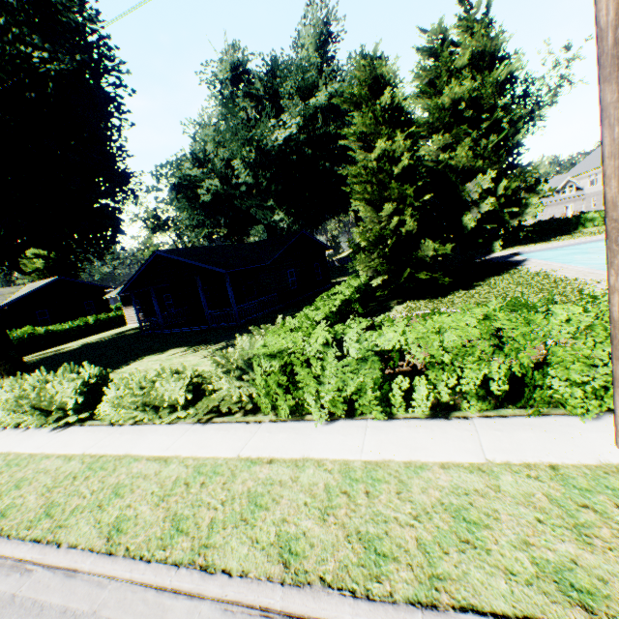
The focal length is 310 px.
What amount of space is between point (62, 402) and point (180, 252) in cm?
1434

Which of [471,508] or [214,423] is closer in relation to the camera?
[471,508]

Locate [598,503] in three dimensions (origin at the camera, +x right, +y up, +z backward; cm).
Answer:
(311, -209, -334)

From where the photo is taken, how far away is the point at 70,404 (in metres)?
8.69

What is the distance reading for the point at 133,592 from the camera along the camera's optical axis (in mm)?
3543

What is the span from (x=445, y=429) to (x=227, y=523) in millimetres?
3575

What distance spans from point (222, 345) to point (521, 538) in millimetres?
13543

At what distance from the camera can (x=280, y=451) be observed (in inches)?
215

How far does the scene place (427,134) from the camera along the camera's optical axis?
108ft

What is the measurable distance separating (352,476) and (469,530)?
1.59 metres

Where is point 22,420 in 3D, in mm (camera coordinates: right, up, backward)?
(-8303, -3206, -8961)

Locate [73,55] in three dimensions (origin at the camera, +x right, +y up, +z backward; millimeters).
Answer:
(-10326, 11132, -13570)

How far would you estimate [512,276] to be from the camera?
1711 cm

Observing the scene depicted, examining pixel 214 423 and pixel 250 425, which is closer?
pixel 250 425

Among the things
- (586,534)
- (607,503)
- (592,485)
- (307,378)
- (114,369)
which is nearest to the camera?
(586,534)

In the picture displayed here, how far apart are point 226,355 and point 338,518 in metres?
5.46

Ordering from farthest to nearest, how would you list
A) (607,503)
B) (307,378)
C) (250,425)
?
(250,425) → (307,378) → (607,503)

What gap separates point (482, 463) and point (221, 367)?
5696mm

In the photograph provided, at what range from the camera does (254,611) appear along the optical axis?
10.1 ft

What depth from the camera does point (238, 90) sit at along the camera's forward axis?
3322cm

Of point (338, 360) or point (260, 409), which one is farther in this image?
point (260, 409)

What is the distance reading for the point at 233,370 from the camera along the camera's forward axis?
759cm

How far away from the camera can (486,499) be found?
3660 millimetres
